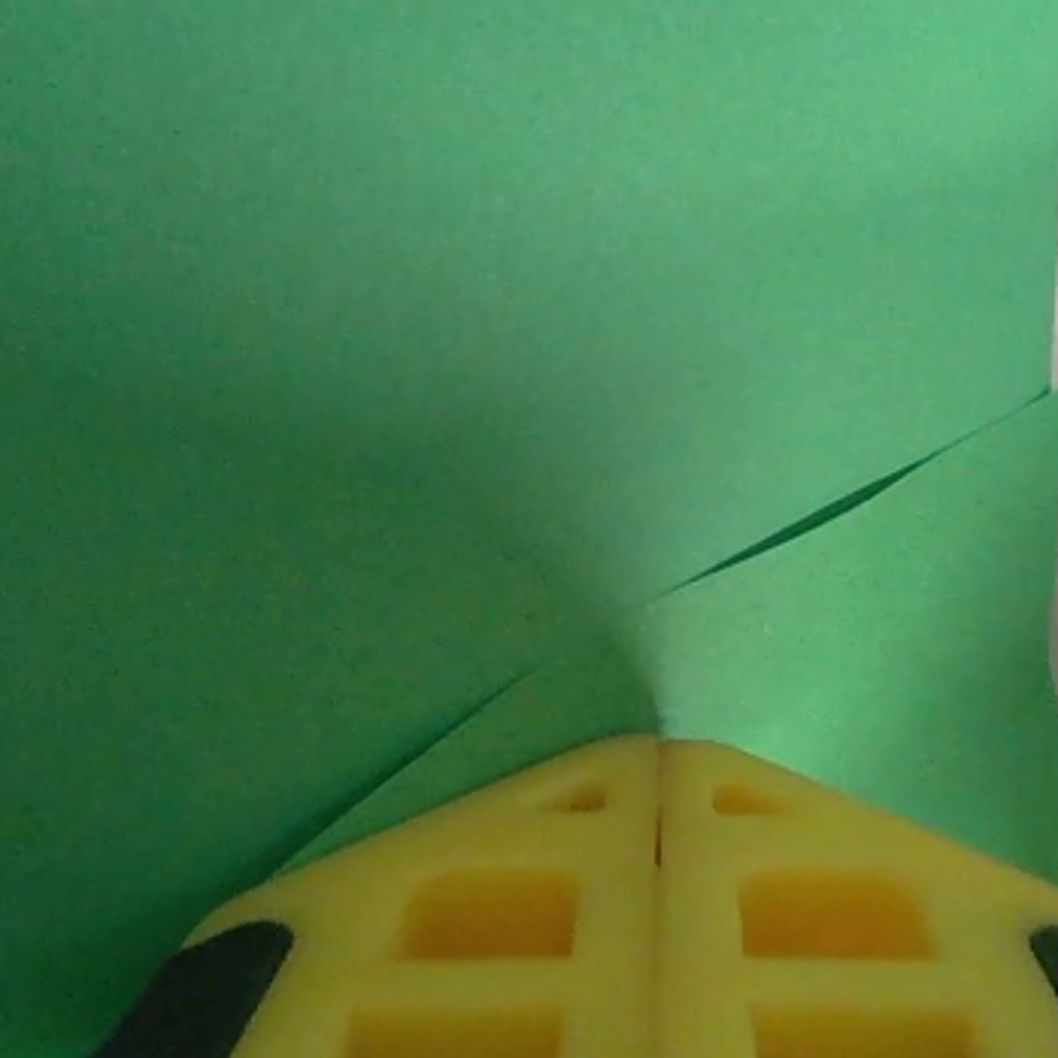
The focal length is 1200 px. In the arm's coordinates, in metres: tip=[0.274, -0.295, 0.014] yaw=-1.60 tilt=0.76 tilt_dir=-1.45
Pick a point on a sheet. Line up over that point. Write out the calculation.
Sheet: pixel (365, 174)
Where the gripper would land: (651, 795)
Gap right in the image ≈ -0.021 m
Gap up in the image ≈ 0.052 m
Image right, in the arm's axes = (cos(yaw), sin(yaw)) = (cos(-1.60), sin(-1.60)) = (-0.029, -1.000)
Image up, in the arm's axes = (-sin(yaw), cos(yaw)) = (1.000, -0.029)
Move = gap right * image right + gap up * image up = -0.021 * (-0.029, -1.000) + 0.052 * (1.000, -0.029) = (0.053, 0.019) m
Target = tip + move = (0.274, -0.295) + (0.053, 0.019) = (0.327, -0.276) m
Distance to move = sqrt(0.053^2 + 0.019^2) = 0.056 m
Lined up before the move (within 0.02 m)? 0.056 >= 0.02, so no
